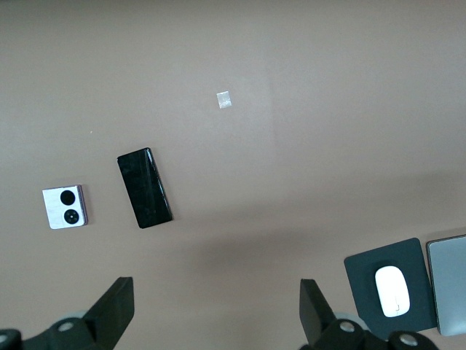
Q1. check: width of the long slim black phone at <144, 187> < 5 cm? Answer yes or no.
A1. No

Q2. length the long slim black phone at <144, 187> please
Use centimetres.
A2. 15.6 cm

Q3. Is the white-lavender phone at <66, 208> more than 5.4 cm in width? Answer yes or no.
A3. Yes

Q4. How far off is the long slim black phone at <144, 187> from the white-lavender phone at <66, 208>? Use centimetres.
A4. 16.7 cm

Q5. What's the camera's distance to the white-lavender phone at <66, 208>? Use centimetres.
A5. 57.5 cm

